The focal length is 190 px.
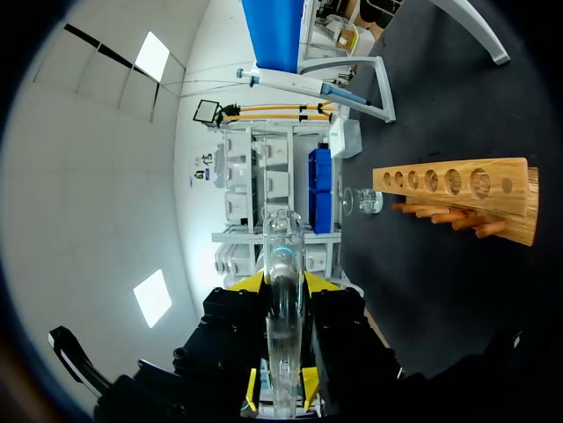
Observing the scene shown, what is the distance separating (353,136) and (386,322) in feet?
1.640

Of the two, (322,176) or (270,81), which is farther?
(322,176)

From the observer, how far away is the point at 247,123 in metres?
1.693

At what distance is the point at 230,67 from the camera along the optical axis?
7.077 ft

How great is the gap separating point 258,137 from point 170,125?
4.529 feet

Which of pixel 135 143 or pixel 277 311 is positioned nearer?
pixel 277 311

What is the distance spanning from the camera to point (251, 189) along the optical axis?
182.9cm

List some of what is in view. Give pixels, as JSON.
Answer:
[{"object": "clear glass test tube", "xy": [281, 255]}, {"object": "long wooden rack", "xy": [506, 211]}]

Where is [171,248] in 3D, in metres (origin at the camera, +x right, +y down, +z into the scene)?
(-1.652, 0.614, 2.273)

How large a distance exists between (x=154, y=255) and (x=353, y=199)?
8.019ft

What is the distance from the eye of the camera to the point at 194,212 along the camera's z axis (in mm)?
2439

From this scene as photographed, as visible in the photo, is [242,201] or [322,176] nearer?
[322,176]

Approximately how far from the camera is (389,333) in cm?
29.4

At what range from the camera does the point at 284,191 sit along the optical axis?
70.31 inches

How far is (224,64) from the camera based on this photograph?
215.0cm

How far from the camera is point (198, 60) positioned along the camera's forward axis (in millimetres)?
2129

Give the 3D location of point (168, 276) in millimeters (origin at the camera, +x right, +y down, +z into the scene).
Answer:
(-1662, 1004, 2122)

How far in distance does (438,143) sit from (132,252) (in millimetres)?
2379
